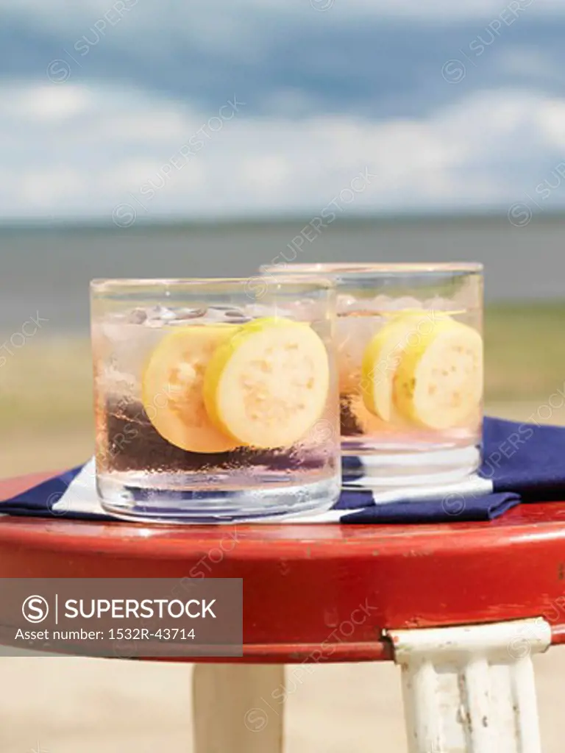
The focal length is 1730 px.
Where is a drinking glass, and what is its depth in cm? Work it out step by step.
Location: (215, 399)
Edge pixels: (93, 318), (339, 480)
Span in the image = √((339 - 93)² + (480 - 318)²) = 295 px
Physical span ≈ 10.1 cm
Distance from the camera = focal length × physical span / span in the image = 1730 × 10.1 / 295 = 59.2 cm
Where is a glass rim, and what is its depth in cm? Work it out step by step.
Location: (205, 282)
Edge pixels: (90, 284), (334, 280)
Span in the image = √((334 - 90)² + (284 - 280)²) = 244 px
Physical span ≈ 8.4 cm
Distance from the camera = focal length × physical span / span in the image = 1730 × 8.4 / 244 = 59.6 cm
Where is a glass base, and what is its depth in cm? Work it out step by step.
Location: (212, 500)
Edge pixels: (101, 500), (336, 500)
Span in the image = 336 - 101 = 235 px
Physical span ≈ 8.1 cm
Distance from the camera = focal length × physical span / span in the image = 1730 × 8.1 / 235 = 59.6 cm
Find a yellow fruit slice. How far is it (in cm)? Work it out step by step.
Location: (268, 383)
Edge pixels: (234, 439), (305, 324)
Span in the image = √((305 - 234)² + (439 - 324)²) = 135 px
Physical span ≈ 4.6 cm
Distance from the camera = focal length × physical span / span in the image = 1730 × 4.6 / 135 = 58.9 cm
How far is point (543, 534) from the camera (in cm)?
58.0
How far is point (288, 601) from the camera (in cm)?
56.5
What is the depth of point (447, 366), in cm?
63.6
